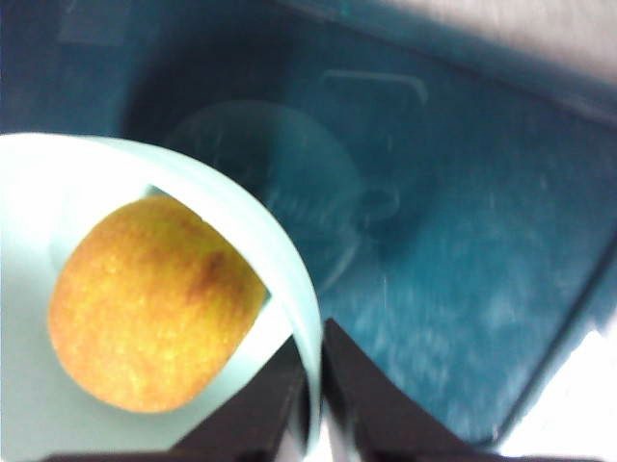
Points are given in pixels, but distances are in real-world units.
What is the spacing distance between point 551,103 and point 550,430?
0.448 ft

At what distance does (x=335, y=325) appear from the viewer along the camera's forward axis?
0.384ft

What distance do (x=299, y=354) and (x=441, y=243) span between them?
8.8cm

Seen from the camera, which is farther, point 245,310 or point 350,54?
point 350,54

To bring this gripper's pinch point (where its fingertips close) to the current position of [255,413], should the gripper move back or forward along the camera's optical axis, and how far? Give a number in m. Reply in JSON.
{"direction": "back", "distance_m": 0.047}

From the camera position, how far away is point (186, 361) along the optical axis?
12.2 cm

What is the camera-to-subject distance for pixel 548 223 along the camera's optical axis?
15.8cm

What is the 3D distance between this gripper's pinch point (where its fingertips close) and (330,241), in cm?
5.5

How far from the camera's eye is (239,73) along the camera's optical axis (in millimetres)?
158

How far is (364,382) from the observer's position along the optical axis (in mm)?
86

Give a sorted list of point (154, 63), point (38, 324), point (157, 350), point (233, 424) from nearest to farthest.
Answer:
point (233, 424), point (157, 350), point (38, 324), point (154, 63)

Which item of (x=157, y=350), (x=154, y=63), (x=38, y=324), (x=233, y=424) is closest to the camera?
(x=233, y=424)

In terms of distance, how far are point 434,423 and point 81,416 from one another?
0.12m

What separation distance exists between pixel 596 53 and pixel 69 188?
0.17 metres

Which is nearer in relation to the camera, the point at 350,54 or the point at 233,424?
the point at 233,424

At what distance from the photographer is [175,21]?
0.512 ft

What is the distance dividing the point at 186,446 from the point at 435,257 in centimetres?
12.2

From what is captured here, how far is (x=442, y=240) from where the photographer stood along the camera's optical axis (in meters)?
0.17

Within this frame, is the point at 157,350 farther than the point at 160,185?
Yes

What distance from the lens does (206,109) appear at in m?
0.16

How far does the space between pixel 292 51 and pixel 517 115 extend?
8.1 centimetres

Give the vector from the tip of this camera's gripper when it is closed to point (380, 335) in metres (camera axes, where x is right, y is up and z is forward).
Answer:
(0.026, -0.014, 0.057)

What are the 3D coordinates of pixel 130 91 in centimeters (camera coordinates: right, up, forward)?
(-7.0, 5.2, 16.5)

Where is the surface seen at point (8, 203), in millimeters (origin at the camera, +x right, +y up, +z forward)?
(-87, 7, 123)

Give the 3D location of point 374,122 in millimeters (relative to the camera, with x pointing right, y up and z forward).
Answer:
(21, 39, 157)

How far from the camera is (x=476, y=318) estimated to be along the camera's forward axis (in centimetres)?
17.2

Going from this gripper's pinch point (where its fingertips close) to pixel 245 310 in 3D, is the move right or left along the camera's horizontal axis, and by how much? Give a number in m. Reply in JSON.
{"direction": "left", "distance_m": 0.022}
